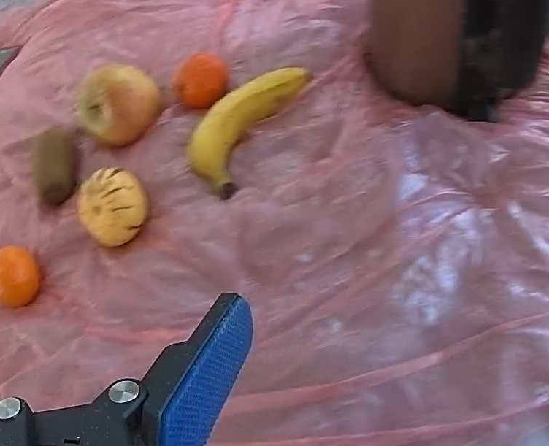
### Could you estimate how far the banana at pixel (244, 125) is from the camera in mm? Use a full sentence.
The picture puts the banana at pixel (244, 125) at a depth of 341 millimetres.

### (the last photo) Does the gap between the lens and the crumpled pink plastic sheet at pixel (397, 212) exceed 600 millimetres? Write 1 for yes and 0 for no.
0

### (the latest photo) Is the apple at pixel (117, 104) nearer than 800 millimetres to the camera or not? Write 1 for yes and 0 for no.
1

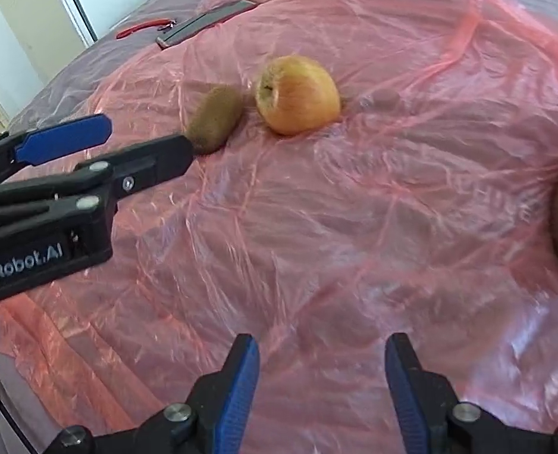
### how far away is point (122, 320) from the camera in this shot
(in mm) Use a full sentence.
The range from the camera to point (122, 320) is 237 millimetres.

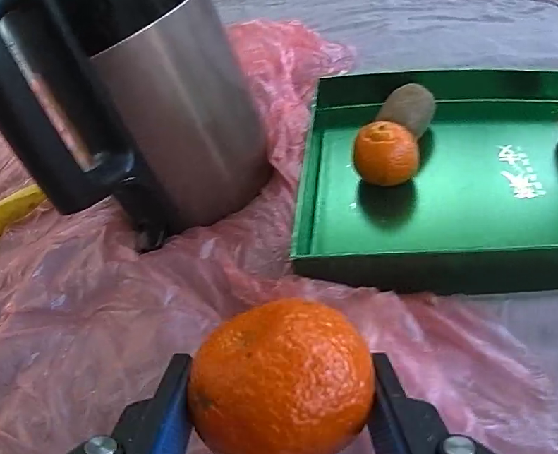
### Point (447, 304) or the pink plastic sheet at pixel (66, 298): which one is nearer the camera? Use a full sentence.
Point (447, 304) and the pink plastic sheet at pixel (66, 298) differ in depth, and the closer of them is point (447, 304).

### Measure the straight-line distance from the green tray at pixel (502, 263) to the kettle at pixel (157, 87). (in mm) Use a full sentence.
The vector from the green tray at pixel (502, 263) to the kettle at pixel (157, 87) has a length of 217 millimetres.

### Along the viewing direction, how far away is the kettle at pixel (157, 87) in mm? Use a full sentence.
In this image, the depth of the kettle at pixel (157, 87) is roughly 248 millimetres.

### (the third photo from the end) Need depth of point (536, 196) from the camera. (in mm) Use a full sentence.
The distance from the camera to point (536, 196) is 251 millimetres.

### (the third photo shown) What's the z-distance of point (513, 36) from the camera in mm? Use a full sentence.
The depth of point (513, 36) is 447 millimetres.

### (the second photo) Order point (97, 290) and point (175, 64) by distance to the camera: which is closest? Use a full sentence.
Between point (97, 290) and point (175, 64), the one more in the foreground is point (97, 290).

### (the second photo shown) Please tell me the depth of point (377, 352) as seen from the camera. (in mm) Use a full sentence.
The distance from the camera to point (377, 352) is 187 millimetres.

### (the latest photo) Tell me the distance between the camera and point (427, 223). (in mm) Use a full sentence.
Seen from the camera, point (427, 223) lies at a depth of 259 millimetres.

